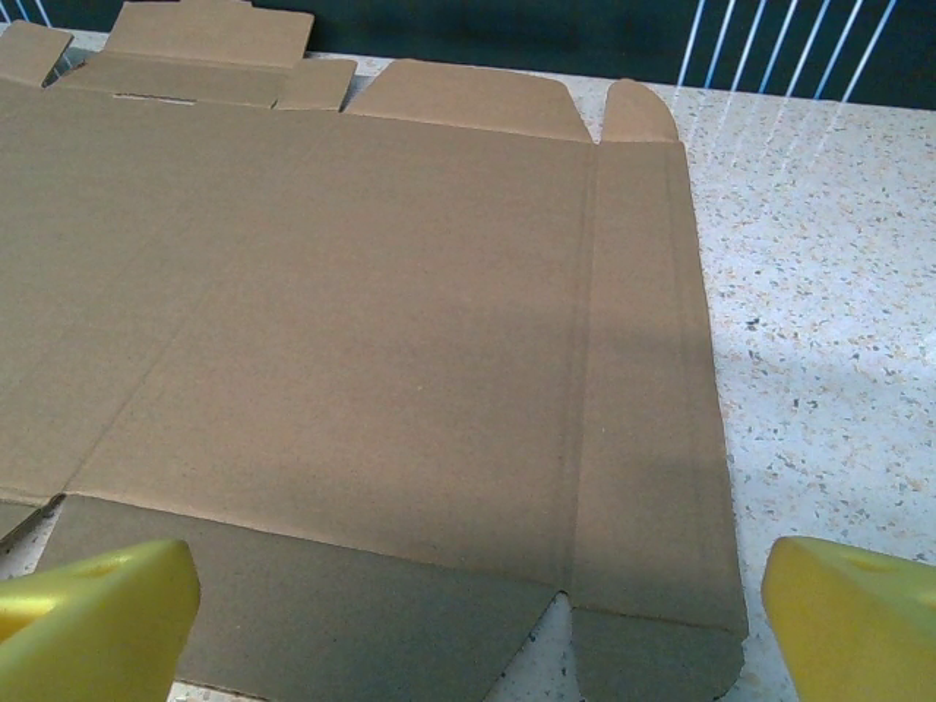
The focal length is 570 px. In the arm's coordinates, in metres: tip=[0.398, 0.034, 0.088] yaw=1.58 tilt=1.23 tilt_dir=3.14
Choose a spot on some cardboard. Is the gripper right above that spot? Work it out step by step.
Cardboard: at (378, 350)
Spot straight below the gripper: (469, 693)
Offset right in the picture ≈ -0.037 m
Offset up in the picture ≈ 0.120 m
Picture right, in the arm's axes = (cos(yaw), sin(yaw)) = (cos(1.58), sin(1.58)) = (-0.009, 1.000)
Picture up, in the arm's axes = (-sin(yaw), cos(yaw)) = (-1.000, -0.009)
Move = offset right · picture right + offset up · picture up = -0.037 · (-0.009, 1.000) + 0.120 · (-1.000, -0.009) = (-0.120, -0.038) m
Target = tip + move = (0.398, 0.034) + (-0.120, -0.038) = (0.278, -0.004) m
Distance to move = √((-0.120)² + (-0.038)²) = 0.126 m
Lined up (within 0.02 m)? 0.126 ≥ 0.02, so no
